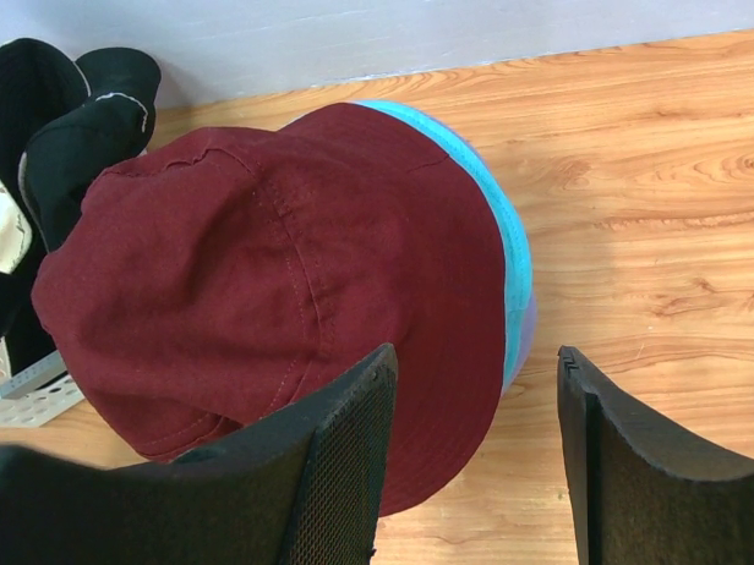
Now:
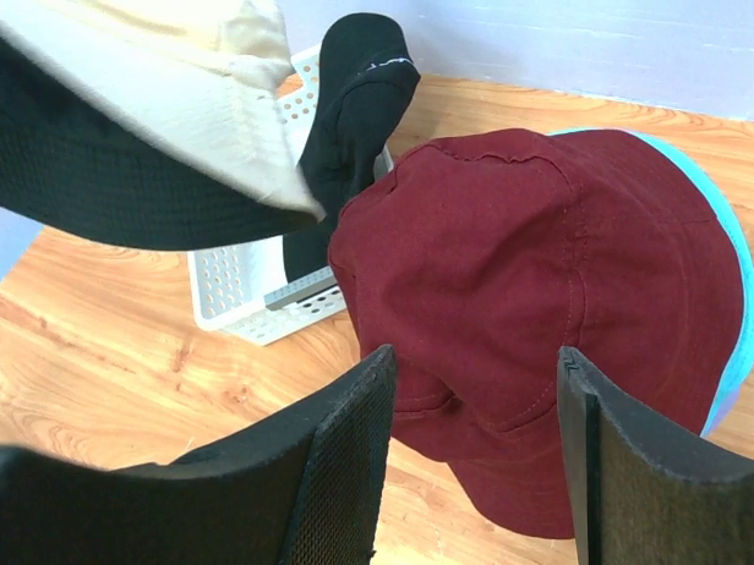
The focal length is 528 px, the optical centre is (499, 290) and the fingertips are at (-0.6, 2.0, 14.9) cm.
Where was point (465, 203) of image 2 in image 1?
[142, 218]
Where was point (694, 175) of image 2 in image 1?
[420, 123]
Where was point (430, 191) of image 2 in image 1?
[104, 218]
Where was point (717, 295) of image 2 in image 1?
[466, 226]
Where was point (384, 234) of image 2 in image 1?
[65, 277]
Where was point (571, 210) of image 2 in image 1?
[260, 191]
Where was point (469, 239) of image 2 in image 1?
[160, 252]
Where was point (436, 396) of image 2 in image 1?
[203, 420]
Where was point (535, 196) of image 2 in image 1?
[213, 188]
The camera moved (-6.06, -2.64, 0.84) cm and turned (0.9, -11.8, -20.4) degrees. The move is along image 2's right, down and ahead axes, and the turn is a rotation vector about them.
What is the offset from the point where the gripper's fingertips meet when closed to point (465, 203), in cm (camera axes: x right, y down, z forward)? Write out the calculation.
In image 1: (142, 218)
Lens distortion: small
Without the rotation = (142, 218) rotated by (-0.9, 11.8, 20.4) degrees = (321, 143)
Parallax in x = 321 - 465 = -144 px
Pixels from centre = 321 - 499 = -178 px
Depth = (focal length * move right - pixels from centre * move ahead) / parallax = (528 * (-6.06) - (-178) * 0.84) / (-144) = (-3199.68 - (-149.52)) / (-144) = -3050.16 / (-144) = 21.2 cm
Right of the camera = (x - centre x) * depth / focal length = (465 - 499) * 21.2 / 528 = -1.4 cm
Down from the camera = (y - centre y) * depth / focal length = (203 - 290) * 21.2 / 528 = -3.5 cm
Offset = (right, down, depth) - fingertips = (-1.4, -3.5, 21.2) - (-0.6, 2.0, 14.9) = (-0.8, -5.5, 6.3) cm
Is that point where the fingertips would close? no
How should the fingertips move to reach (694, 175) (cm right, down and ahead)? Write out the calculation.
In image 1: (420, 123)
Lens distortion: small
Without the rotation = (420, 123) rotated by (-0.9, 11.8, 20.4) degrees = (589, 134)
Parallax in x = 589 - 694 = -105 px
Pixels from centre = 589 - 499 = 90 px
Depth = (focal length * move right - pixels from centre * move ahead) / parallax = (528 * (-6.06) - 90 * 0.84) / (-105) = (-3199.68 - 75.6) / (-105) = -3275.28 / (-105) = 31.2 cm
Right of the camera = (x - centre x) * depth / focal length = (694 - 499) * 31.2 / 528 = 11.5 cm
Down from the camera = (y - centre y) * depth / focal length = (175 - 290) * 31.2 / 528 = -6.8 cm
Offset = (right, down, depth) - fingertips = (11.5, -6.8, 31.2) - (-0.6, 2.0, 14.9) = (12.1, -8.8, 16.3) cm
Is that point where the fingertips would close? no
